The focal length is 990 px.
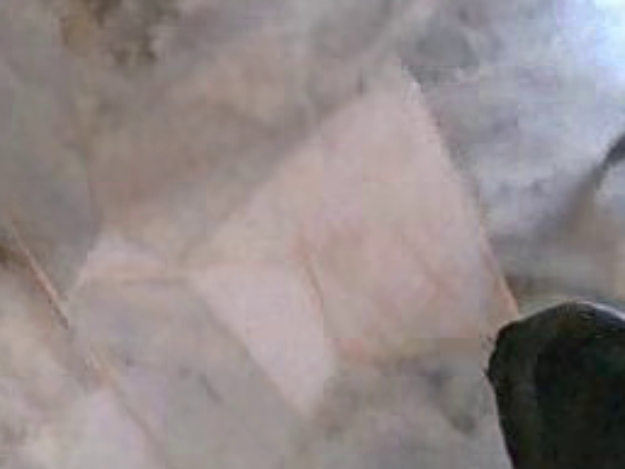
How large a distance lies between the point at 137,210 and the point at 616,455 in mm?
821

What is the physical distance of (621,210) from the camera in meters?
1.103

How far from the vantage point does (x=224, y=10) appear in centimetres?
105.1

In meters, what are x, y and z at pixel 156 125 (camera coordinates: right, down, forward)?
(-0.148, -0.102, 0.940)

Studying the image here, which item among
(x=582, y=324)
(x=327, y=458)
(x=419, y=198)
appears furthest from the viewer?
(x=419, y=198)

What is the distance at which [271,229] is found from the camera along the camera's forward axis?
3.026 ft

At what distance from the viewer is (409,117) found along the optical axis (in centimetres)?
106.4

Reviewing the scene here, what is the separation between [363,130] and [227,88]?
0.474 ft

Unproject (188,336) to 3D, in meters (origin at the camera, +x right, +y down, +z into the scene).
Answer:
(-0.105, 0.087, 0.833)

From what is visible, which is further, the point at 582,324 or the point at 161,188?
the point at 161,188

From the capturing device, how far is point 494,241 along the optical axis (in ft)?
3.330

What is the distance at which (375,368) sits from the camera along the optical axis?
88.5cm

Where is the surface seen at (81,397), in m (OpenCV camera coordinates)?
(-0.184, 0.130, 0.770)

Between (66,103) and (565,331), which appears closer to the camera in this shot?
(565,331)

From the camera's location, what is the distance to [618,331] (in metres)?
0.086

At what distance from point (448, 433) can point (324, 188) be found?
0.854 feet

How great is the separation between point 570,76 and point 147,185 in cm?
54.3

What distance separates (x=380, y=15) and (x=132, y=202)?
0.400 m

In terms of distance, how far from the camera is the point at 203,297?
85.8 centimetres

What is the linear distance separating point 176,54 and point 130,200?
0.187m

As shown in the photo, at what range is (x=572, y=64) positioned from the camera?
3.965ft

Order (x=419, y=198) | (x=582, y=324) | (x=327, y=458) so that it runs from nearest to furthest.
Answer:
(x=582, y=324) → (x=327, y=458) → (x=419, y=198)
